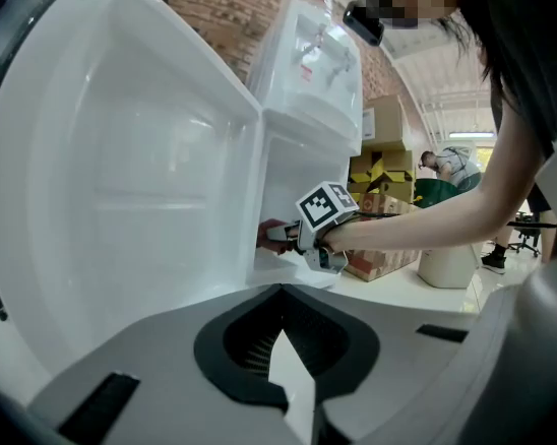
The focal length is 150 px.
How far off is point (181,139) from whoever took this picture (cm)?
The depth is 16.4 cm.
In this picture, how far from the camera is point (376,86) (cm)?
It's about 116.6 cm away.
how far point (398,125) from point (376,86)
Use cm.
They're about 152.9 cm apart.
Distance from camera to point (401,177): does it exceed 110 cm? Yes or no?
no
